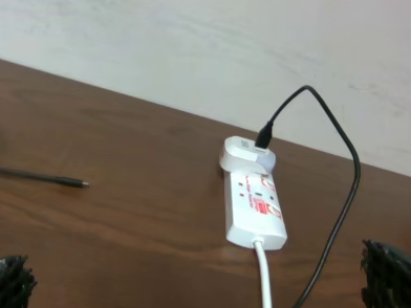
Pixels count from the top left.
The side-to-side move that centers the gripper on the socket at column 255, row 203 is 2.9 inches right.
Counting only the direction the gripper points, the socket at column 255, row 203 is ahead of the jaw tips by 10.0 inches.
